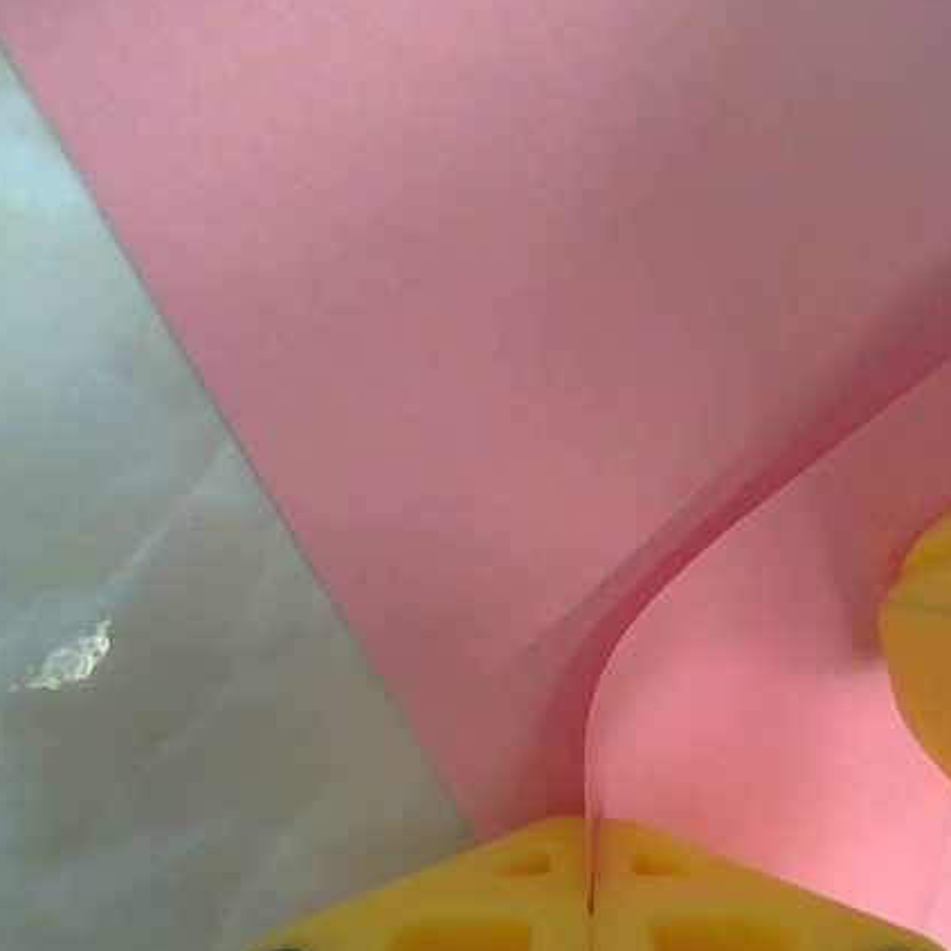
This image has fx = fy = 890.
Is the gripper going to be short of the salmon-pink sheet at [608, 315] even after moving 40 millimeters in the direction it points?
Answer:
No.
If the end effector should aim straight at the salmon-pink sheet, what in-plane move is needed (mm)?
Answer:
1 millimeter to the right, 53 millimeters up.
